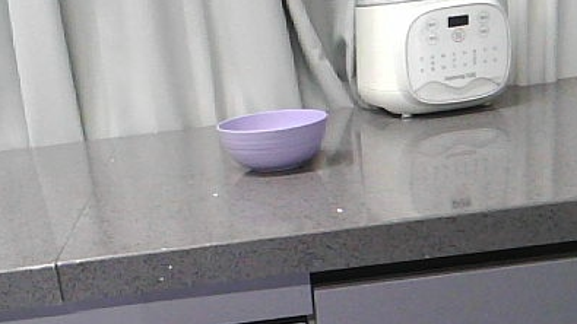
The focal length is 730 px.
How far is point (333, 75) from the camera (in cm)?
125.3
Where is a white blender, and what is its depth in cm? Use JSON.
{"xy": [433, 28], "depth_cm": 102.0}
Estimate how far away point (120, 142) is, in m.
1.209
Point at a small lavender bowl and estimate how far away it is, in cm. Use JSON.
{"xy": [281, 139], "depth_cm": 82.5}
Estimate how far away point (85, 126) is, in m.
1.272
